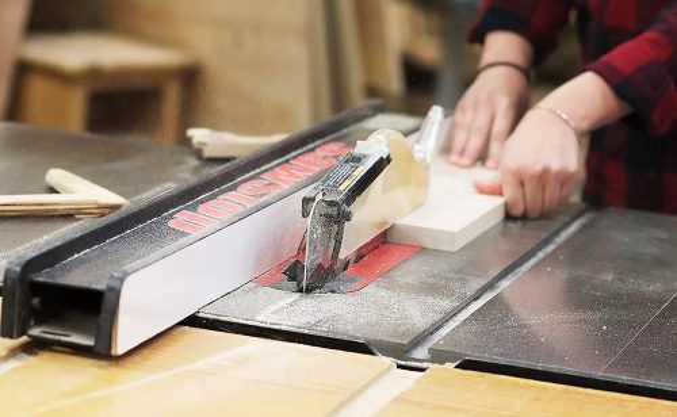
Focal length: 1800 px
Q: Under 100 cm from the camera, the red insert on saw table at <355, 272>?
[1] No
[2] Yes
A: 1
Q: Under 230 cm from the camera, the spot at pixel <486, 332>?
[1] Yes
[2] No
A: 1
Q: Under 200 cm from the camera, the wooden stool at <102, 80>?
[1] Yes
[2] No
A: 2
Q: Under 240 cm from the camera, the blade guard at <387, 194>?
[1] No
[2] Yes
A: 2
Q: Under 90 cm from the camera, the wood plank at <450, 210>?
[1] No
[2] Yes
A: 1
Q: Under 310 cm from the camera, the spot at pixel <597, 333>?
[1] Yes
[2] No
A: 1
